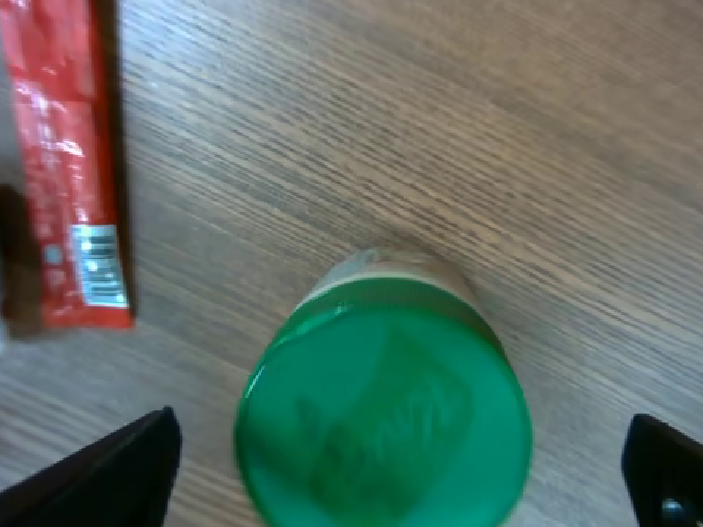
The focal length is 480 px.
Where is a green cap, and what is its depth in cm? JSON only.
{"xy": [384, 431], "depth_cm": 9.7}
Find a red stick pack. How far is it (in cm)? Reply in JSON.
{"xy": [49, 27], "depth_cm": 15.5}
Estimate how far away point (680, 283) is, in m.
0.181
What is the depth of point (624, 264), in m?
0.180
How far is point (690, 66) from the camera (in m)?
0.168
